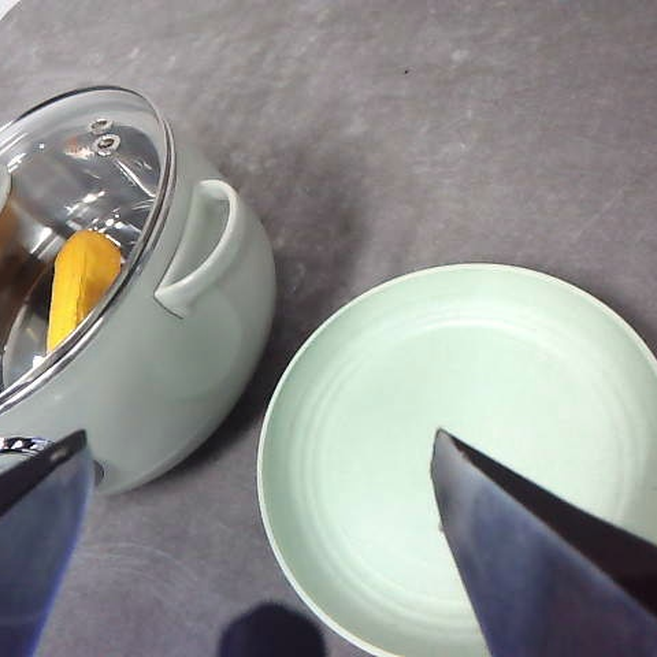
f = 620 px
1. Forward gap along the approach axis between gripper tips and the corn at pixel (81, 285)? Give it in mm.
271 millimeters
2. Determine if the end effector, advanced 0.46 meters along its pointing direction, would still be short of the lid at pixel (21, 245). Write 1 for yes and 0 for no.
0
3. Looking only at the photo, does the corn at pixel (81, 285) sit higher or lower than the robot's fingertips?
higher
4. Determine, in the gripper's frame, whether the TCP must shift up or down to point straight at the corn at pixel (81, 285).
down
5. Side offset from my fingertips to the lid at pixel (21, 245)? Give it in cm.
17.3 centimeters left
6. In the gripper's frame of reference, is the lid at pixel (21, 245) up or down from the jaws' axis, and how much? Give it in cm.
3.5 centimeters down
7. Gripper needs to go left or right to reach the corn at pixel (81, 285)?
left
